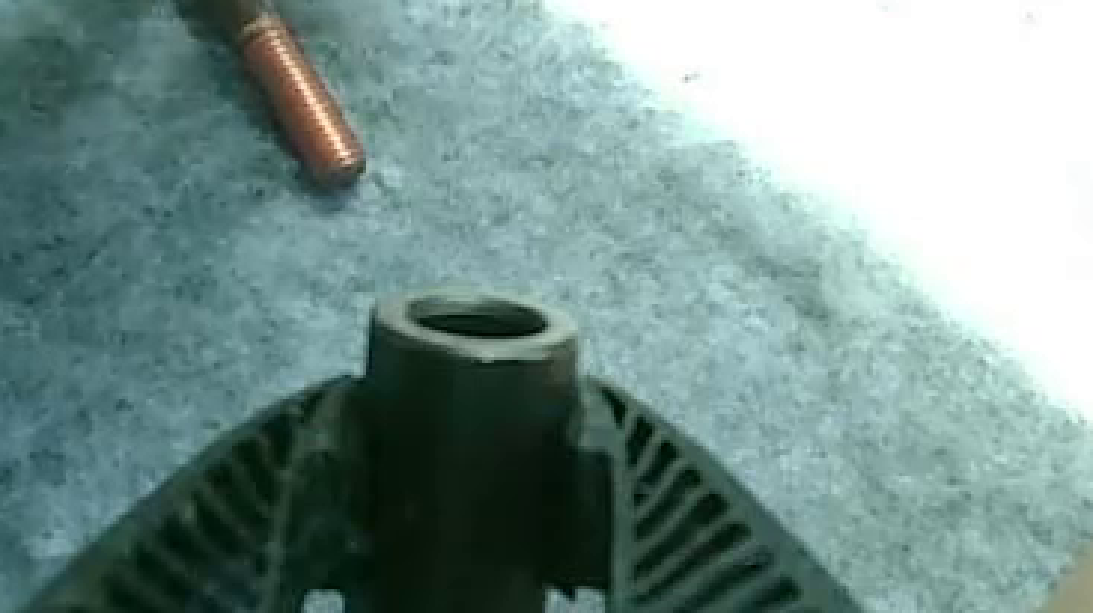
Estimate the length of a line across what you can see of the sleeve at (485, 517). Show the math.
Actual size: about 1.9 cm
Edge pixels: (365, 504), (572, 528)
Apparent size = sqrt((572 - 365)^2 + (528 - 504)^2) = 208 px
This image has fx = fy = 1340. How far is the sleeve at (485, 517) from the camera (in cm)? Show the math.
Distance = focal length * actual size / apparent size = 1340 * 1.9 / 208 = 12.2 cm
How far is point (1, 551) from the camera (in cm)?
18.8
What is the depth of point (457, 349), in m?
0.120
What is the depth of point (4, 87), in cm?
22.0
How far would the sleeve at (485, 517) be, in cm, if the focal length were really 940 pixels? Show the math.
Distance = focal length * actual size / apparent size = 940 * 1.9 / 208 = 8.6 cm
